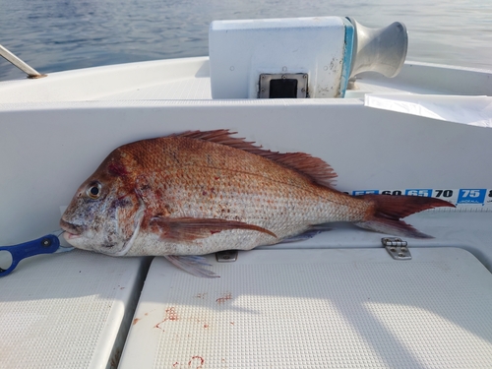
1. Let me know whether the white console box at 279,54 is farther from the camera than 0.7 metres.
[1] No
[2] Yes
[2]
